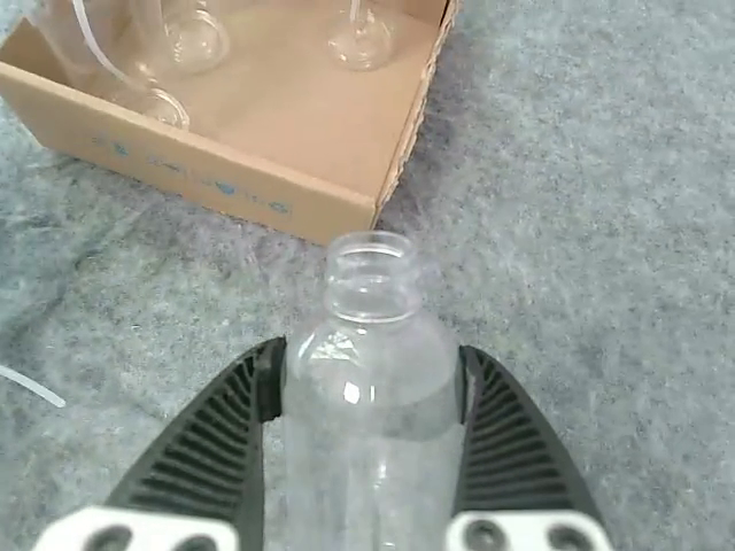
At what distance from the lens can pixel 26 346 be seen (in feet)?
0.732

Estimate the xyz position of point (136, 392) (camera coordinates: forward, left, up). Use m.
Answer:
(0.221, 0.103, -0.049)

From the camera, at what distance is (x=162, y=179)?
0.240 m

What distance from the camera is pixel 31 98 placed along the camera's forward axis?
0.205 meters

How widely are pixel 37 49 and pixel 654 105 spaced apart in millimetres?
346

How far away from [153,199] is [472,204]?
0.168m

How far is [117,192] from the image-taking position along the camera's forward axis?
26.0 cm

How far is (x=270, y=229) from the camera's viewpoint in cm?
25.6

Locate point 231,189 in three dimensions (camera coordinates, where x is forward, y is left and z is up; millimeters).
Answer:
(227, 64, 38)

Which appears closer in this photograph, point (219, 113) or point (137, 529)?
point (137, 529)

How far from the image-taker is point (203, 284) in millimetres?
245

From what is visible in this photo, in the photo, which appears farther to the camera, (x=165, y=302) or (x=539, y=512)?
(x=165, y=302)

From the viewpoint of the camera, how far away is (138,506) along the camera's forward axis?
80 millimetres

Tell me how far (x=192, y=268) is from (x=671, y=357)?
0.807 feet

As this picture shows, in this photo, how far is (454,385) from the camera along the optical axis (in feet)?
0.431

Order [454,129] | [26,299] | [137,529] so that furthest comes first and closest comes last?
[454,129]
[26,299]
[137,529]

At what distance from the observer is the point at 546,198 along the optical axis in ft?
0.979

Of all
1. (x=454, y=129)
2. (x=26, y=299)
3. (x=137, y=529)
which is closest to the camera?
(x=137, y=529)

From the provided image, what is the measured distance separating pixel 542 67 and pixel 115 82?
256 millimetres

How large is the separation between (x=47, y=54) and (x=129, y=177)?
62mm

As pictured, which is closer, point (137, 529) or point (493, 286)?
point (137, 529)

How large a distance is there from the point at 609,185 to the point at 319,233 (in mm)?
180

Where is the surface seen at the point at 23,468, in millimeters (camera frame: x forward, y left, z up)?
(204, 140, -76)
